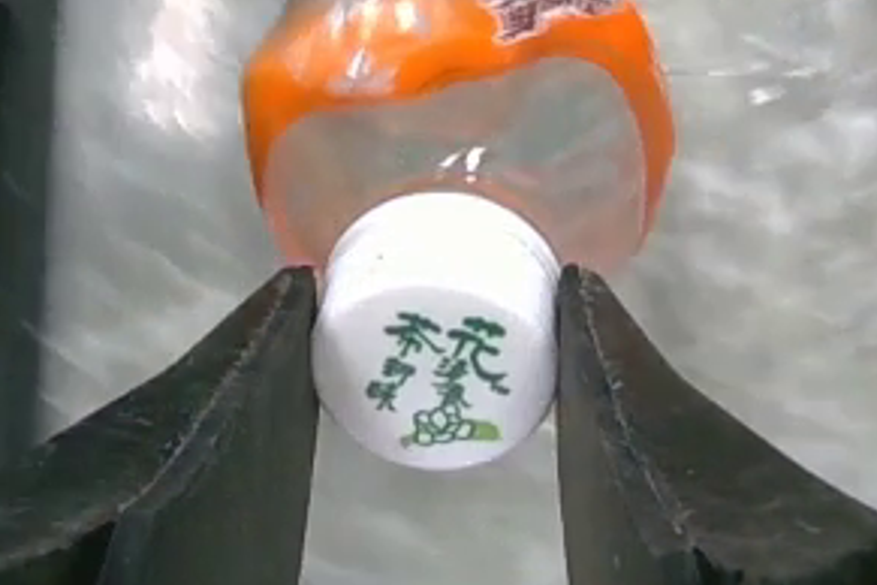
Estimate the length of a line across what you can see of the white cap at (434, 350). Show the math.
Real size ≈ 3.3 cm
Endpoints: (431, 469), (440, 195)
Size in the image = √((440 - 431)² + (469 - 195)²) = 274 px
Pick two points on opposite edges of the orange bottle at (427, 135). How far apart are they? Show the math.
Real size ≈ 6.4 cm
Endpoints: (263, 45), (635, 249)
Size in the image = √((635 - 263)² + (249 - 45)²) = 424 px
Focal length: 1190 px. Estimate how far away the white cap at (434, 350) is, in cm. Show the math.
Depth = focal length × real size / size in the image = 1190 × 3.3 / 274 = 14.3 cm
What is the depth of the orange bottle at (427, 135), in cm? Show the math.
Depth = focal length × real size / size in the image = 1190 × 6.4 / 424 = 18.0 cm
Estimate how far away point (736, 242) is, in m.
0.43
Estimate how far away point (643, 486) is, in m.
0.08
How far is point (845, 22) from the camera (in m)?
0.44
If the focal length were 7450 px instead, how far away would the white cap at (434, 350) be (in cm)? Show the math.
Depth = focal length × real size / size in the image = 7450 × 3.3 / 274 = 89.7 cm
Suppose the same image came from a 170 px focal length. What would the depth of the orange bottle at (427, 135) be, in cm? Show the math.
Depth = focal length × real size / size in the image = 170 × 6.4 / 424 = 2.6 cm
